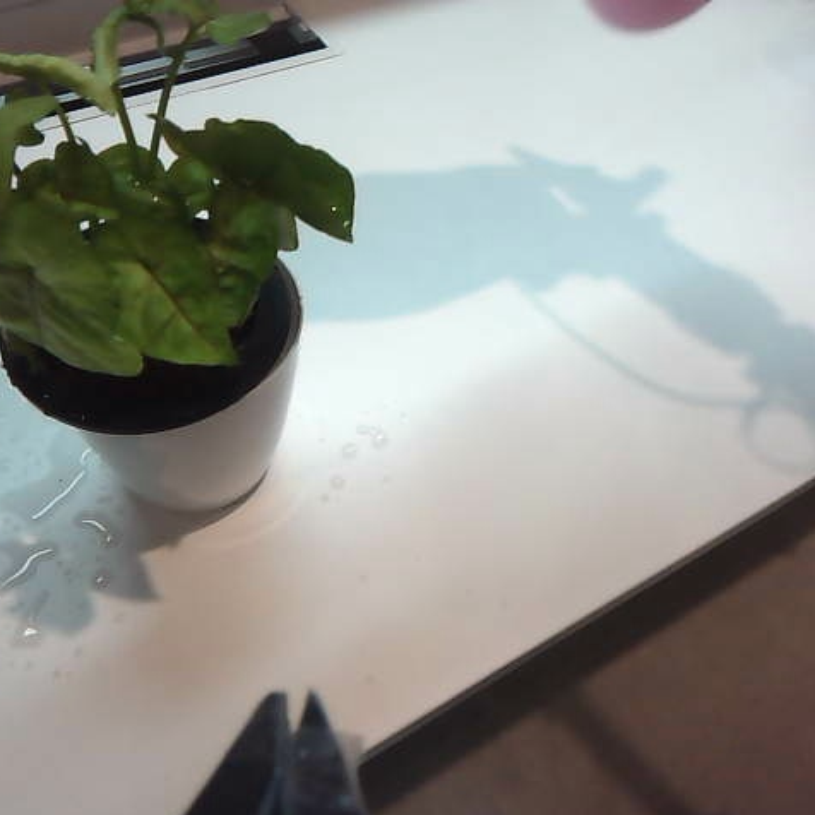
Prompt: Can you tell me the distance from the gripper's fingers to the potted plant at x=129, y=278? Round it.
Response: 8 inches

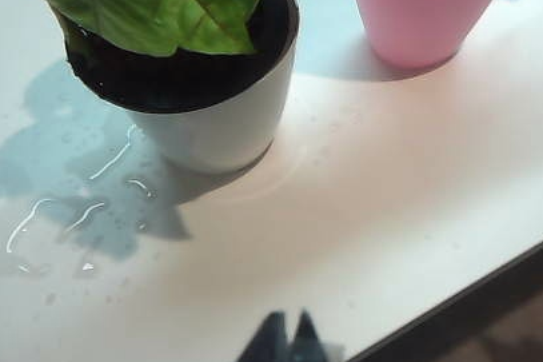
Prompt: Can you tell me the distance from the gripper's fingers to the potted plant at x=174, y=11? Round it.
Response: 8 inches

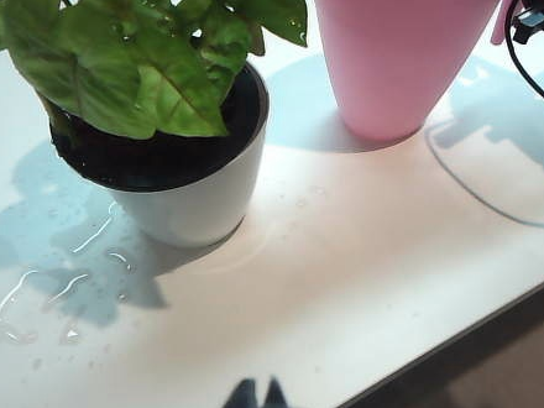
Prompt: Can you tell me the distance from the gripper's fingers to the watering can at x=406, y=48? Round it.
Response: 13 inches

